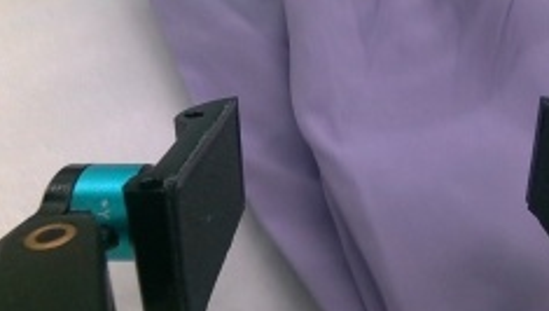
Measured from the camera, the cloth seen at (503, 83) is 15 cm away.
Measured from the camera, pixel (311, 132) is 13 cm away.
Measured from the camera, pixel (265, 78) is 15 cm away.
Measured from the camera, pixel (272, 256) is 13 cm away.
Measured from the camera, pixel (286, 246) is 12 cm away.
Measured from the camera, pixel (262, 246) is 13 cm away.
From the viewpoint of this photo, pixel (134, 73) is 17 cm away.
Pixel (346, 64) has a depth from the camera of 15 cm.
